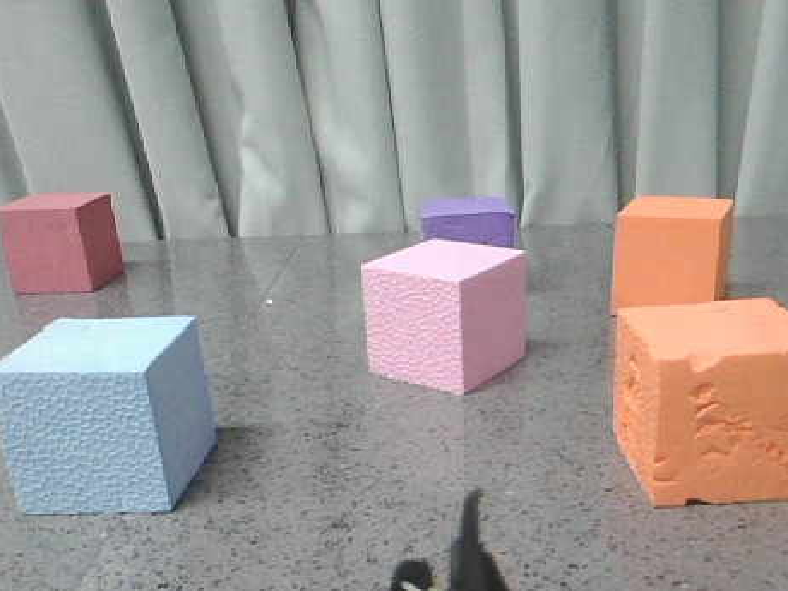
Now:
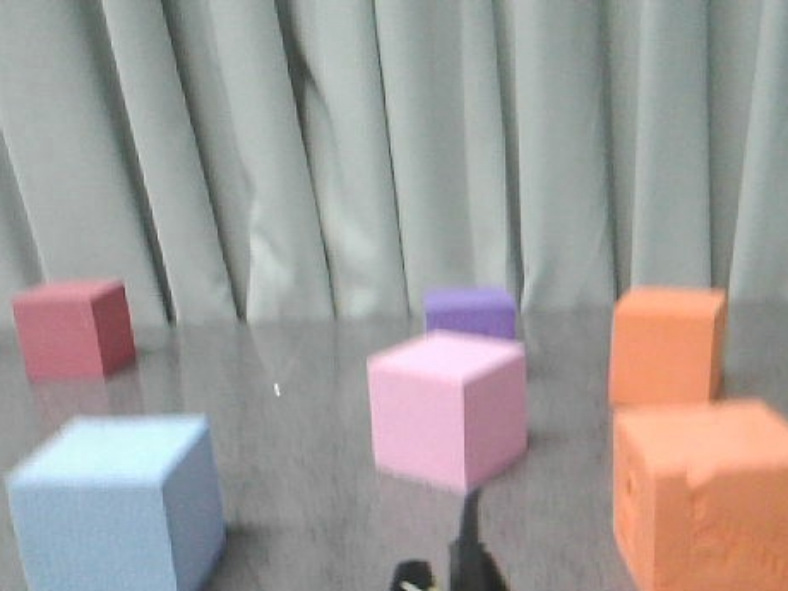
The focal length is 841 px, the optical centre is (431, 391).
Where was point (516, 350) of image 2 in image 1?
[516, 255]
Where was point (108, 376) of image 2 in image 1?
[96, 287]
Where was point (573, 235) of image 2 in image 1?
[575, 149]
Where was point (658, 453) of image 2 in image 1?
[662, 340]
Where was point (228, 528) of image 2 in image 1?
[219, 430]
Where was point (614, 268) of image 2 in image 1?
[616, 186]
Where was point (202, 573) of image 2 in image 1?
[192, 469]
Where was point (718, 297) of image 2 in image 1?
[725, 203]
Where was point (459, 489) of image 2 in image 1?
[456, 389]
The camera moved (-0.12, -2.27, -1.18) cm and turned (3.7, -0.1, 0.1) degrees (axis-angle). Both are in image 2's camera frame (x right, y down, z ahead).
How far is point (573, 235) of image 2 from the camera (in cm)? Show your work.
In image 1: (575, 149)
Lens distortion: small
Without the rotation = (575, 149) rotated by (-3.7, 0.1, -0.1) degrees = (574, 207)
Disparity in y = 207 - 235 = -28 px
Pixels from centre = 207 - 391 = -184 px
Depth = (focal length * move down - pixels from centre * move ahead) / disparity = (841 * (-2.27) - (-184) * (-1.18)) / (-28) = (-1909.07 - 217.12) / (-28) = -2126.19 / (-28) = 75.9 cm
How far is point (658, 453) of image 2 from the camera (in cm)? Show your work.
In image 1: (662, 340)
Lens distortion: small
Without the rotation = (662, 340) rotated by (-3.7, 0.1, -0.1) degrees = (663, 394)
Disparity in y = 394 - 453 = -59 px
Pixels from centre = 394 - 391 = 3 px
Depth = (focal length * move down - pixels from centre * move ahead) / disparity = (841 * (-2.27) - 3 * (-1.18)) / (-59) = (-1909.07 - (-3.54)) / (-59) = -1905.53 / (-59) = 32.3 cm
